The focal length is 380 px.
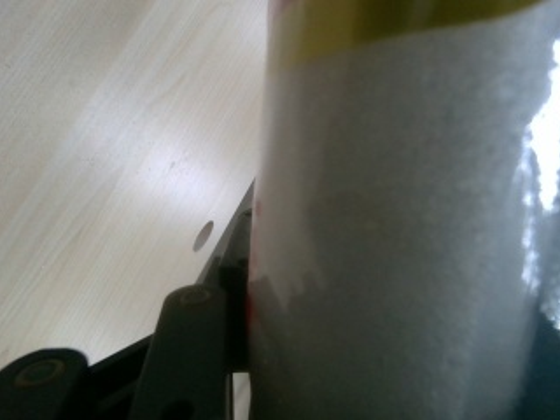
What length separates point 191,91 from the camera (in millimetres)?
325

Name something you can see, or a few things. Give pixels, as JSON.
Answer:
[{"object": "bag", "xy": [441, 217]}]

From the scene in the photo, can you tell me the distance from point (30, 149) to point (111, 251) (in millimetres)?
144

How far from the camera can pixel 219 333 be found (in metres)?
0.067

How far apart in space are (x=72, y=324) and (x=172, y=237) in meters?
0.141

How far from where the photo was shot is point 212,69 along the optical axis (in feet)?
1.111

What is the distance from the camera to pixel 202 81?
33.3 centimetres

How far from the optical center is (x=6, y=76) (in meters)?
0.172

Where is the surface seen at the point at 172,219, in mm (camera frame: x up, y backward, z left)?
(-10, -419, 116)

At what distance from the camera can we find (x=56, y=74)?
19.6 cm

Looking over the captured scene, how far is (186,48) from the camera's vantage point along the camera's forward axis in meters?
0.287

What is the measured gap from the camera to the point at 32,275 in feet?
0.830

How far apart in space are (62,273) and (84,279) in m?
0.033

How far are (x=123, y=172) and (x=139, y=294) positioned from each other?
19.6 cm

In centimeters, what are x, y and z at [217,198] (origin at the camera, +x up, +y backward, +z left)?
(1.6, -52.5, 8.4)

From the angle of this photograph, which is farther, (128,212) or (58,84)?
(128,212)

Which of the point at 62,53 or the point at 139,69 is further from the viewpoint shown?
the point at 139,69
